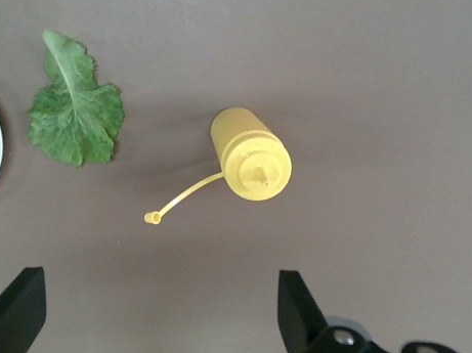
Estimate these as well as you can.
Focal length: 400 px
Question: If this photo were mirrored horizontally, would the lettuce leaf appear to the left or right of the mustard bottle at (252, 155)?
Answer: right

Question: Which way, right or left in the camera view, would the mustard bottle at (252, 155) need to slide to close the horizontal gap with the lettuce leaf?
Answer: left

